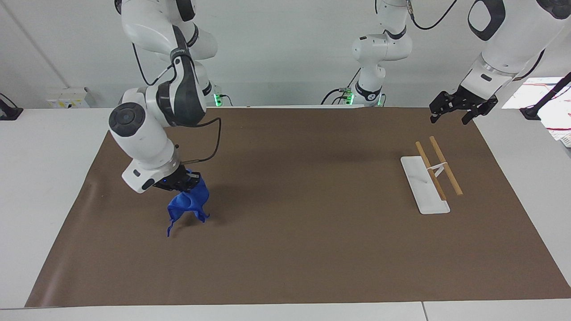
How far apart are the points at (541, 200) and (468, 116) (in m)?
0.573
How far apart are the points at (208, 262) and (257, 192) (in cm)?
28.3
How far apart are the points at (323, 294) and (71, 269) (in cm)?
75.9
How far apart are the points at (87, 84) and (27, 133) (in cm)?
85.1
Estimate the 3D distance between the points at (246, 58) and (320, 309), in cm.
147.7
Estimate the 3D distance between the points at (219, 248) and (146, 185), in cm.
35.0
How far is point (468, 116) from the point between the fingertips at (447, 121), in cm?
5.0
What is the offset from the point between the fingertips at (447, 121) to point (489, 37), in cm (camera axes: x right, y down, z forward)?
-3.6, -14.4, -20.7
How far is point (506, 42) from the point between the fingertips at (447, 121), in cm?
26.9
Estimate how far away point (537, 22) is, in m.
0.481
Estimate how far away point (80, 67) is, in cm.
172.5
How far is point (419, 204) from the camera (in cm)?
96.8
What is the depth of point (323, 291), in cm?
80.4
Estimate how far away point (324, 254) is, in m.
0.867
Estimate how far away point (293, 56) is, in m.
1.741
